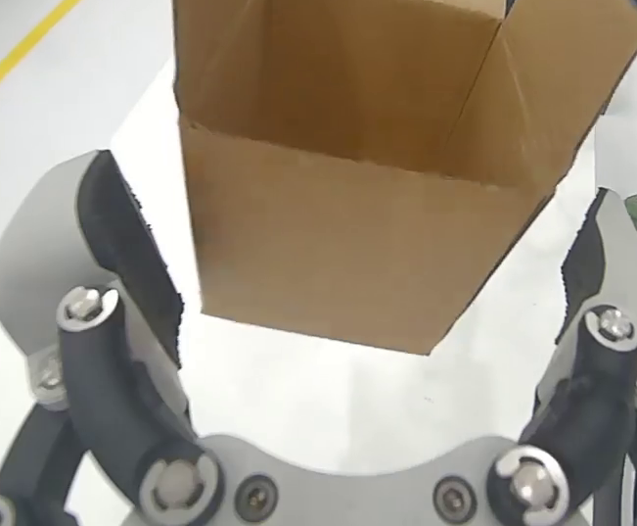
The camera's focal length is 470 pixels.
Looking at this photo, what's the depth of pixel [414, 451]? Use inches. 15.8 in
Camera distance of pixel [392, 124]? Use inches. 6.9 in
What's the distance to pixel [161, 57] from the camera position? Use inches. 67.9 in
What depth does the camera see pixel [236, 468] at? Use inches. 2.7 in
Pixel [105, 298]: more than 5 in from the lens or not? Nope
